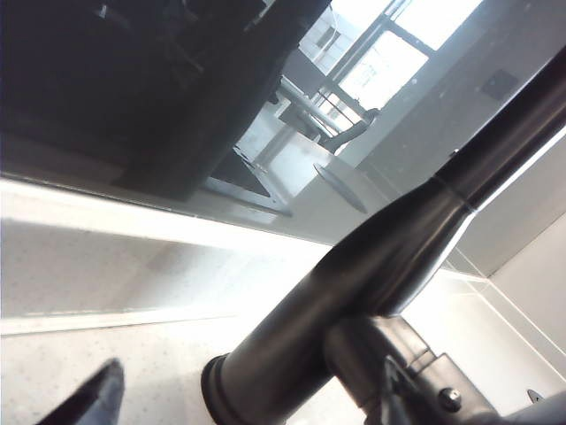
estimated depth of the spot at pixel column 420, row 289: 17.1cm
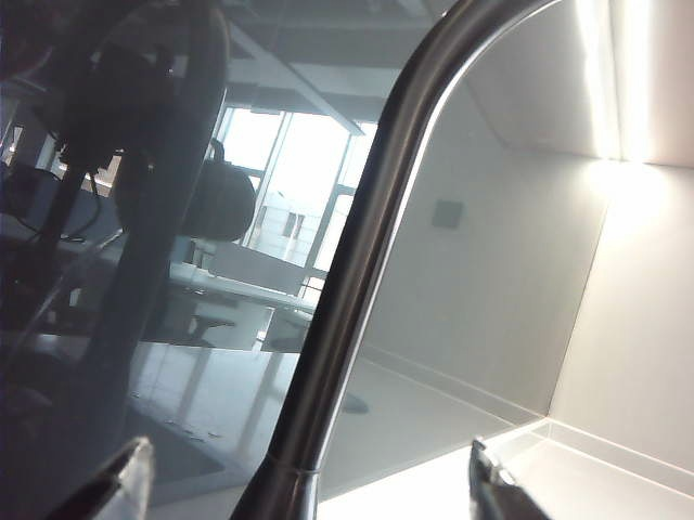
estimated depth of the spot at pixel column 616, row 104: 97.8cm
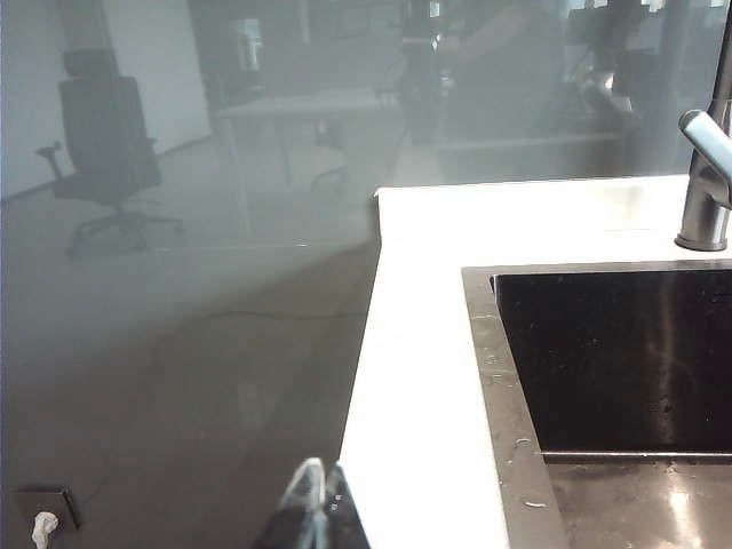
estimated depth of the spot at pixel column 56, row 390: 74.4cm
